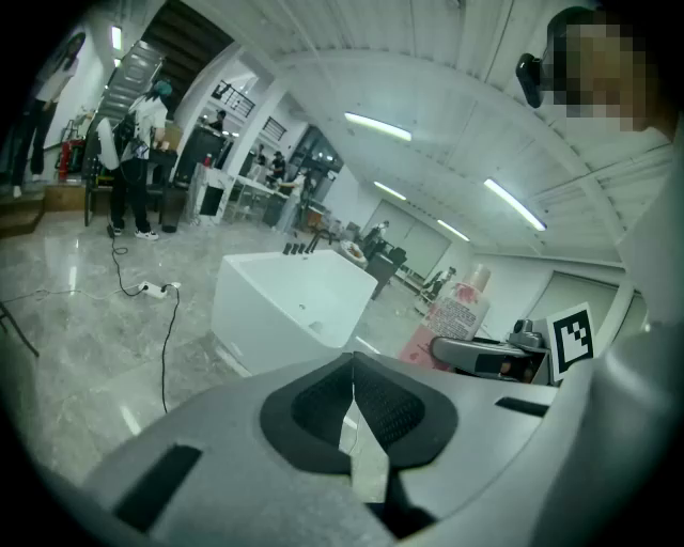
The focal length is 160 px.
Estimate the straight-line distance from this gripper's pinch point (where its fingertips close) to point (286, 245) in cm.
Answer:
119.0

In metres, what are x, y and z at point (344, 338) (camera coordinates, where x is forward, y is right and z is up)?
(0.800, -0.007, -0.333)

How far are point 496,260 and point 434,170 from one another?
3516 mm

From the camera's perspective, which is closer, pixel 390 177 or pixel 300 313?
pixel 300 313

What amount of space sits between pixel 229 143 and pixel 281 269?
3.066 meters

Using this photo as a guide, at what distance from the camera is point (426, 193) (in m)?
4.185

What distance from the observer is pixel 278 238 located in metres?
3.130

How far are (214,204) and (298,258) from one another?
1.843 m

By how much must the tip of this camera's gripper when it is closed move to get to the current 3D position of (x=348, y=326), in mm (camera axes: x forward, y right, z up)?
(835, 9, -264)

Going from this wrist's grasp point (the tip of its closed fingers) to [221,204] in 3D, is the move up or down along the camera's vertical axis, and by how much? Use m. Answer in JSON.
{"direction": "up", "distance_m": 1.105}

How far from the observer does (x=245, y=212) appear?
2742 mm

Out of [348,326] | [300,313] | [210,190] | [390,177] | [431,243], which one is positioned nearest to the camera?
[348,326]

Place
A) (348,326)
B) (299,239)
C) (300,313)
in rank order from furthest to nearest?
(299,239), (300,313), (348,326)

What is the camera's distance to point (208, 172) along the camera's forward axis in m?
1.521

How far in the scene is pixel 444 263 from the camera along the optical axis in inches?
210.38

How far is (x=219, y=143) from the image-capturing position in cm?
182.6

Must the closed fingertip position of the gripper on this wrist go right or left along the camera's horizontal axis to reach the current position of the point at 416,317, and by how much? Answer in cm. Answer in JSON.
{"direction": "right", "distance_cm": 164.6}

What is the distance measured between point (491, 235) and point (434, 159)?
2.949 meters

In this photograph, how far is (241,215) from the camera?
2.968 metres

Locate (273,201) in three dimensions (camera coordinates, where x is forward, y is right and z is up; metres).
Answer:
(3.442, -1.723, 1.715)

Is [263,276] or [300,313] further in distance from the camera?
[300,313]

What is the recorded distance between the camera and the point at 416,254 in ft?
18.452

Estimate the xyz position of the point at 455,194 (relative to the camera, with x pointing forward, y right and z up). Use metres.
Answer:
(3.227, 2.638, 1.902)

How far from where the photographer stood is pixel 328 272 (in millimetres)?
2067

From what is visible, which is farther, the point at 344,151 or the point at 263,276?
the point at 344,151

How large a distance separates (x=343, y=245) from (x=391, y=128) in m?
3.060

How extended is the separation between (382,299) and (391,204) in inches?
155.40
